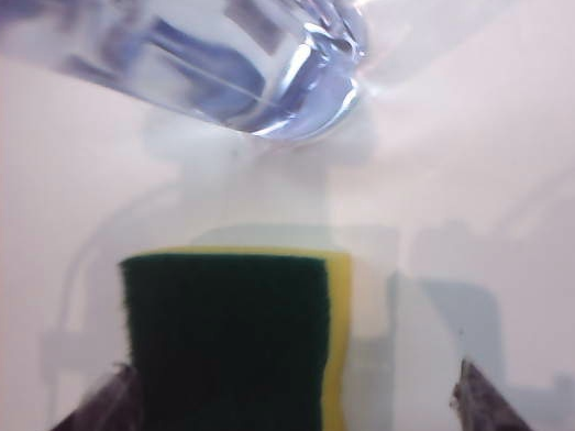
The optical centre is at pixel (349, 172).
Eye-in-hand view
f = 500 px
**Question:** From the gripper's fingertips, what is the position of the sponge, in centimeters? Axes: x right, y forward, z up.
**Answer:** (-2.4, 5.4, -1.0)

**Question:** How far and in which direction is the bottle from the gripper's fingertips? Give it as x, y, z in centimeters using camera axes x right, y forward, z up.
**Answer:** (-1.8, 0.2, 6.8)

